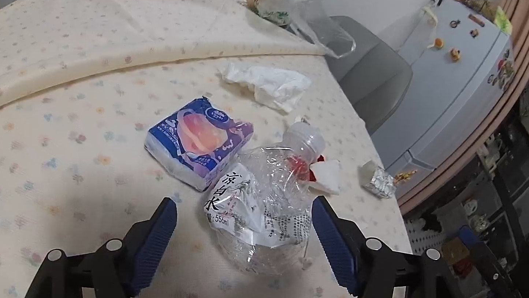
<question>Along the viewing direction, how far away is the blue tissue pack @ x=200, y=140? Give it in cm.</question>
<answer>15.1 centimeters.</answer>
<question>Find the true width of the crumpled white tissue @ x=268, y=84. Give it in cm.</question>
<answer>4.1 centimeters.</answer>
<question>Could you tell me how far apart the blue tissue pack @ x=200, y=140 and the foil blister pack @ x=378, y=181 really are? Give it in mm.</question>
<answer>201 millimeters.</answer>
